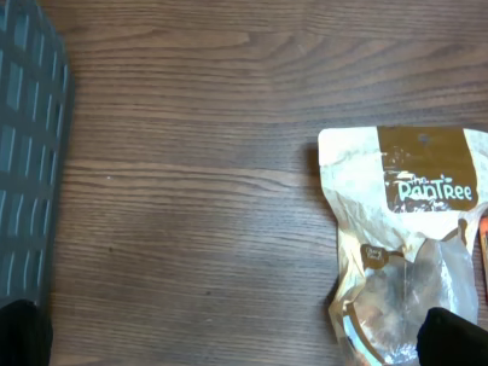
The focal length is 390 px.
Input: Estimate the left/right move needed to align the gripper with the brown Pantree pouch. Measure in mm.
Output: 128mm right
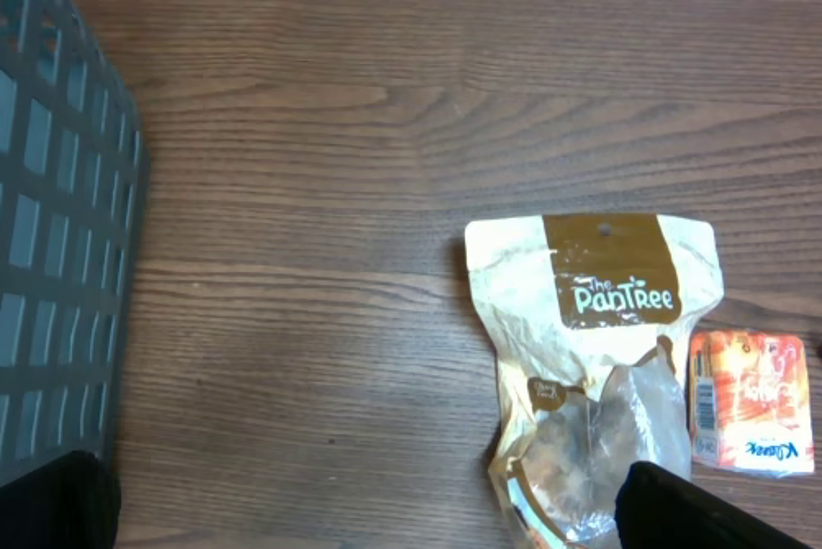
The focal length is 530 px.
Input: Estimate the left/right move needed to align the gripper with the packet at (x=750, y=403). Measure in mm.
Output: 214mm right
